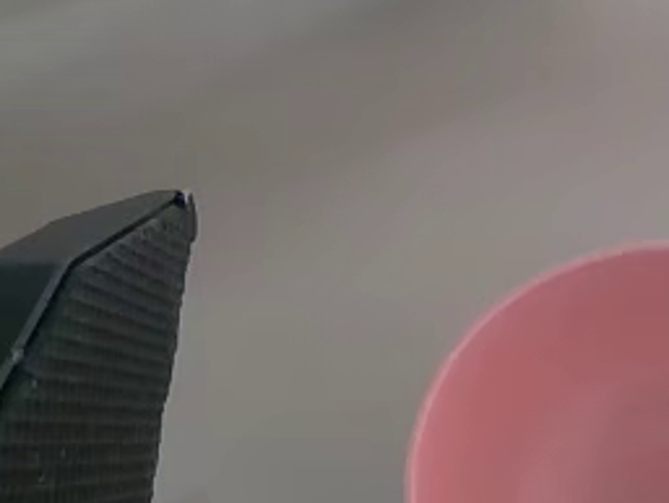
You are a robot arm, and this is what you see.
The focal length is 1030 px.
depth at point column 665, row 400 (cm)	27.7
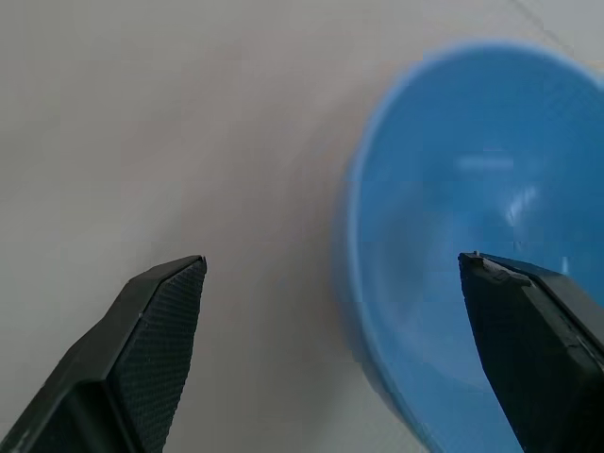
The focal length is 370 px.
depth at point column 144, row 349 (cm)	6.5
